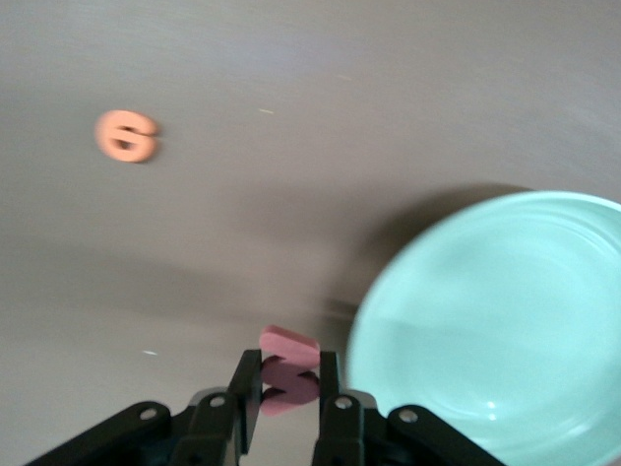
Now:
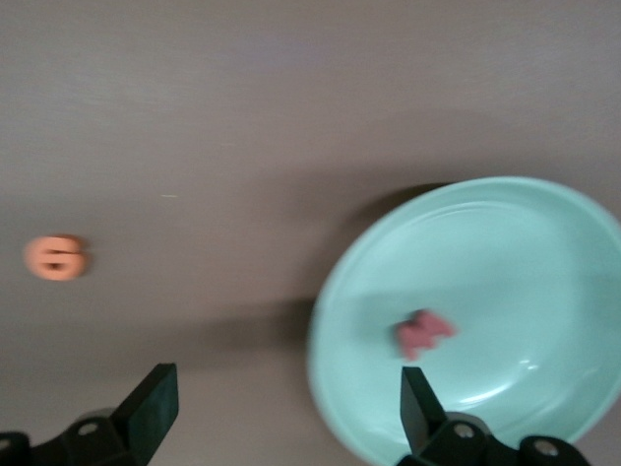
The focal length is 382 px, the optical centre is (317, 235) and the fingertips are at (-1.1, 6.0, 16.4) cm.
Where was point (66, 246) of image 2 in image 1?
[143, 127]
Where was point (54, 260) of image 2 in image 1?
[126, 138]
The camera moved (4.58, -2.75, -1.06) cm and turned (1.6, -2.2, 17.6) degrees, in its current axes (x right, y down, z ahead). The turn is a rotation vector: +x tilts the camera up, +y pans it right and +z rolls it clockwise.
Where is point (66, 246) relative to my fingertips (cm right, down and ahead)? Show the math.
Same point in image 1: (143, 127)
Lens distortion: small
With the camera's turn undone = (143, 127) rotated by (-1.6, 2.2, -17.6) degrees = (139, 194)
Disparity in x = 139 - 66 = 73 px
Pixels from centre = 139 - 317 = -178 px
Depth = (focal length * move right - pixels from centre * move ahead) / disparity = (382 * 4.58 - (-178) * (-1.06)) / 73 = (1749.56 - 188.68) / 73 = 1560.88 / 73 = 21.4 cm
Right of the camera = (x - centre x) * depth / focal length = (66 - 317) * 21.4 / 382 = -14.1 cm
Down from the camera = (y - centre y) * depth / focal length = (246 - 235) * 21.4 / 382 = 0.6 cm
From the fingertips = (right, down, depth) - fingertips = (-14.1, 0.6, 21.4) - (-1.1, 6.0, 16.4) = (-13.0, -5.4, 5.0) cm
Between the fingers? no
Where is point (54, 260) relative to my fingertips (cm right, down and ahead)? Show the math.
Same point in image 1: (126, 138)
Lens distortion: small
With the camera's turn undone = (126, 138) rotated by (-1.6, 2.2, -17.6) degrees = (126, 209)
Disparity in x = 126 - 54 = 72 px
Pixels from centre = 126 - 317 = -191 px
Depth = (focal length * move right - pixels from centre * move ahead) / disparity = (382 * 4.58 - (-191) * (-1.06)) / 72 = (1749.56 - 202.46) / 72 = 1547.1 / 72 = 21.5 cm
Right of the camera: about -15.0 cm
Down from the camera: about 1.4 cm
From the fingertips = (right, down, depth) - fingertips = (-15.0, 1.4, 21.5) - (-1.1, 6.0, 16.4) = (-13.9, -4.6, 5.1) cm
Between the fingers? no
